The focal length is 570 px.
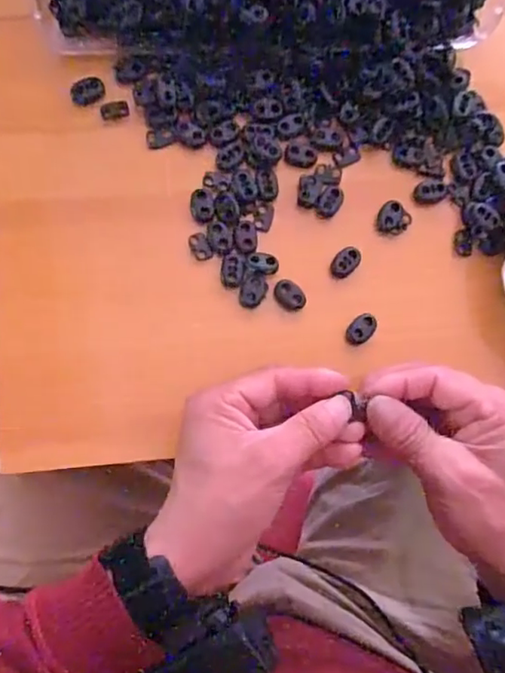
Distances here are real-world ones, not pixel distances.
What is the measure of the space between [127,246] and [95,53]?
125 millimetres

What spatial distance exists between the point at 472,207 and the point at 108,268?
9.70 inches

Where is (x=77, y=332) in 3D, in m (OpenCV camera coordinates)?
(-0.112, -0.002, 0.358)

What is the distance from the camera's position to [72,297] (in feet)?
1.178

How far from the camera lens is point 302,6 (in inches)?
14.85

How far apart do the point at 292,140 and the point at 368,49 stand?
73 mm

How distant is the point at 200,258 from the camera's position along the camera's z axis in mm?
372

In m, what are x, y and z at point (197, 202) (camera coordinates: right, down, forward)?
(-0.037, -0.087, 0.376)

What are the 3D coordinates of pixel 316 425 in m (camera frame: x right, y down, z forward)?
(0.033, 0.047, 0.294)

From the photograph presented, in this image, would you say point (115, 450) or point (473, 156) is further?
point (473, 156)

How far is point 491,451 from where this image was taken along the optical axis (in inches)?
11.85

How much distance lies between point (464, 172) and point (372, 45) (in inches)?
4.02

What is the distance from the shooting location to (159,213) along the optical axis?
0.376 meters

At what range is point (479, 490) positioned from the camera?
0.292 metres

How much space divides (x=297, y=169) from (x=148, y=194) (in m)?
0.101

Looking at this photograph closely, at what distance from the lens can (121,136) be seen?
1.255 feet

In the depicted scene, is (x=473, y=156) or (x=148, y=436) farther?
(x=473, y=156)

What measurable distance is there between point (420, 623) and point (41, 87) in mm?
440

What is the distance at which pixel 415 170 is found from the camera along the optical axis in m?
0.401

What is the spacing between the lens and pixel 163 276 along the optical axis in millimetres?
371
